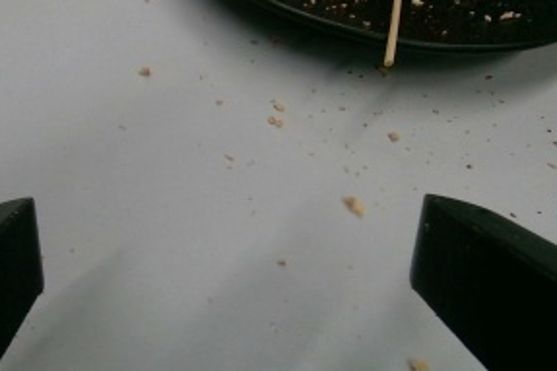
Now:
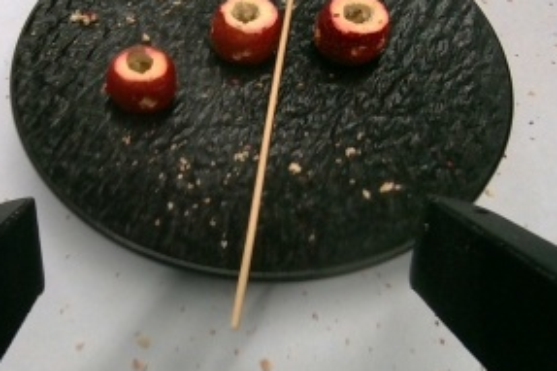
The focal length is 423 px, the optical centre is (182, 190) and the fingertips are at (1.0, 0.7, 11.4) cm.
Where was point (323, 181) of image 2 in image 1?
[446, 10]
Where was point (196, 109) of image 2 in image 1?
out of view
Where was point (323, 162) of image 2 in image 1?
out of view
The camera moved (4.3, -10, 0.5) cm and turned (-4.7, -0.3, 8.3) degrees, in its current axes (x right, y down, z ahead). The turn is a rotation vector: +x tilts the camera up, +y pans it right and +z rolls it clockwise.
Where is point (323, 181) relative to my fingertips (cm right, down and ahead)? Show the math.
Same point in image 1: (446, 10)
Lens distortion: small
Corrected for the turn = (446, 10) rotated by (4.7, 0.3, -8.3) degrees = (428, -72)
Parallax in y = -72 - 181 = -253 px
Pixels from centre = -72 - 190 = -262 px
Depth = (focal length · move down - pixels from centre · move ahead) / parallax = (423 · (-10) - (-262) · 0.5) / (-253) = (-4230 - (-131)) / (-253) = -4099 / (-253) = 16.2 cm
Right of the camera = (x - centre x) · depth / focal length = (323 - 182) · 16.2 / 423 = 5.4 cm
Down from the camera = (y - centre y) · depth / focal length = (181 - 190) · 16.2 / 423 = -0.3 cm
From the fingertips = (right, down, depth) - fingertips = (5.4, -0.3, 16.2) - (1.0, 0.7, 11.4) = (4.4, -1.0, 4.8) cm
Would the fingertips close on that exact spot? no
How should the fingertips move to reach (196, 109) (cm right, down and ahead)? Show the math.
Same point in image 1: out of view, so can't triangulate
Estimated depth ≈ 18.3 cm
Right of the camera = (x - centre x) · depth / focal length = (196 - 182) · 18.3 / 423 = 0.6 cm
Down from the camera = (y - centre y) · depth / focal length = (109 - 190) · 18.3 / 423 = -3.5 cm
From the fingertips = (right, down, depth) - fingertips = (0.6, -3.5, 18.3) - (1.0, 0.7, 11.4) = (-0.4, -4.2, 6.9) cm
Would the fingertips close on that exact spot? no
